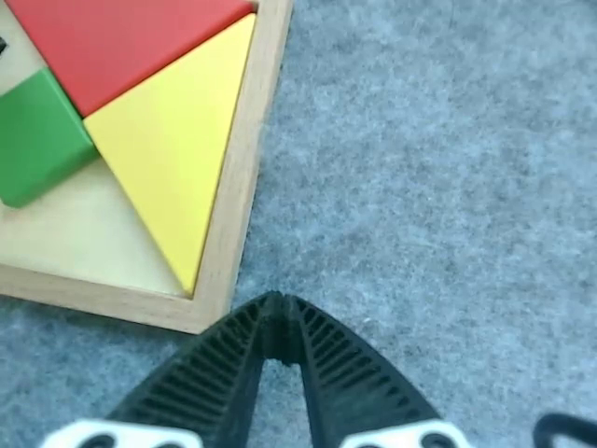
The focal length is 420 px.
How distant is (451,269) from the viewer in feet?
0.44

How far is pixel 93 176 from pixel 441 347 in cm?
12.8

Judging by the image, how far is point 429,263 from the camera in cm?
13.6

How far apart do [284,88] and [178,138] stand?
4.0 cm

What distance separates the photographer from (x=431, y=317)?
0.13 metres

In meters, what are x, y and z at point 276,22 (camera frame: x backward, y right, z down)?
(-0.140, -0.011, -0.067)

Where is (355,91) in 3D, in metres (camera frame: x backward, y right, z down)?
(-0.144, 0.016, -0.046)

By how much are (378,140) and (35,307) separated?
127mm

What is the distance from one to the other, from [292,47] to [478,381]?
0.13 meters

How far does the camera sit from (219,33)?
5.53 inches

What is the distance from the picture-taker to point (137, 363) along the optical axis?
0.14 metres

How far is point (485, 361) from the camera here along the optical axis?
0.431 feet

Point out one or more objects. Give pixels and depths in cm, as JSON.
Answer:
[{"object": "square wooden tray", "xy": [244, 187], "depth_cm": 13.3}, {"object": "green square", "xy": [33, 131], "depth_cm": 13.8}, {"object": "red triangle", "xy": [113, 38], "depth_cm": 14.1}, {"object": "yellow triangle", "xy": [169, 140], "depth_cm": 13.5}]

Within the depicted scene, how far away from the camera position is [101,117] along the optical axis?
13.7 centimetres

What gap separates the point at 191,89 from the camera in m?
0.14
